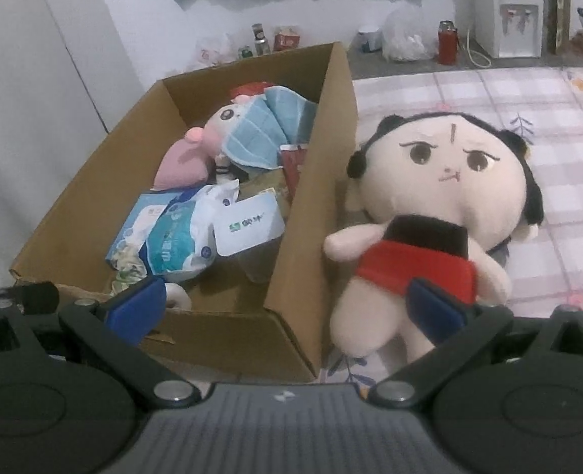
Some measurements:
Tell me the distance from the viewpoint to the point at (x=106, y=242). ~15.2in
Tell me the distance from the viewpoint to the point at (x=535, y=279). ~12.3in
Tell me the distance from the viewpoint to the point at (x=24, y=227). ~41.7in
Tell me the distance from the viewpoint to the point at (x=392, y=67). ~57.3in
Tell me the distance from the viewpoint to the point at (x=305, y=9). ~59.8in
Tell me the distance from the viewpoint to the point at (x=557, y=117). ~17.2in
